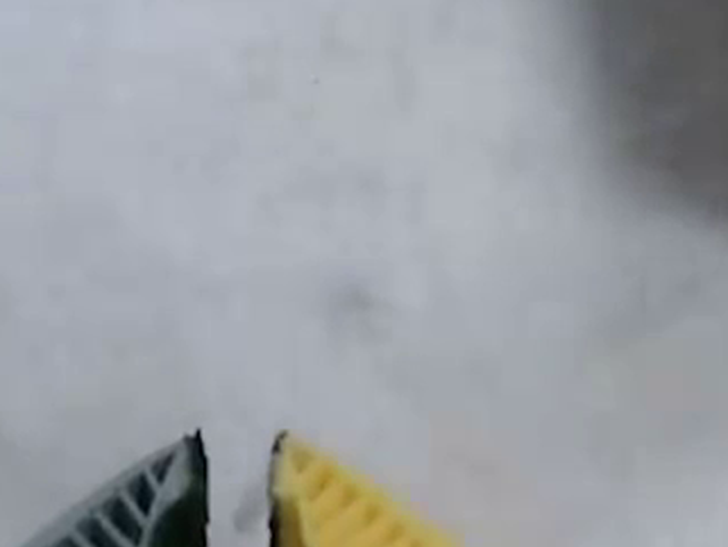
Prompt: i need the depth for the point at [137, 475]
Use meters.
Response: 0.119 meters.

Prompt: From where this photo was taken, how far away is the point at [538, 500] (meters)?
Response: 0.158 meters.

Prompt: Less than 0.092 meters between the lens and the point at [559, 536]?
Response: No.

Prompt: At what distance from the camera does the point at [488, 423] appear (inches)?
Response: 6.3 inches.

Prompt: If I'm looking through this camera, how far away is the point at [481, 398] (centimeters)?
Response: 16.2 centimeters.

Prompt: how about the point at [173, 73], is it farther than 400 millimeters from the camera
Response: No.

